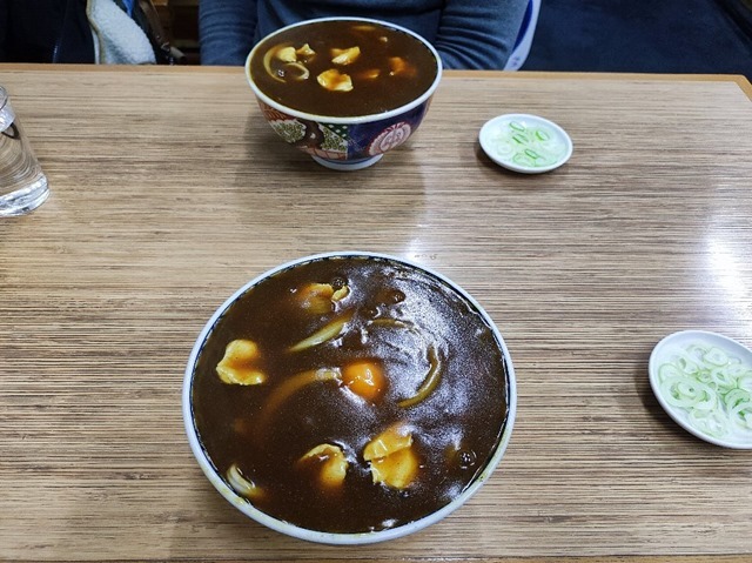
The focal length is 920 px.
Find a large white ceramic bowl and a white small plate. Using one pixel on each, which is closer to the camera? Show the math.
Large white ceramic bowl: at (366, 534), depth ≈ 53.8 cm
White small plate: at (525, 142), depth ≈ 90.7 cm
Depths: 53.8 < 90.7
Closer: large white ceramic bowl
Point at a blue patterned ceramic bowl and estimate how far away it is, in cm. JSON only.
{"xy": [344, 131], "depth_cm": 78.9}
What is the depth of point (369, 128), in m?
0.792
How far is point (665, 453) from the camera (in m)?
0.660
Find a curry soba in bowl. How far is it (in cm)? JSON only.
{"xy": [348, 399], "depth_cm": 59.3}
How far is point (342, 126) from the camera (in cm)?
78.4
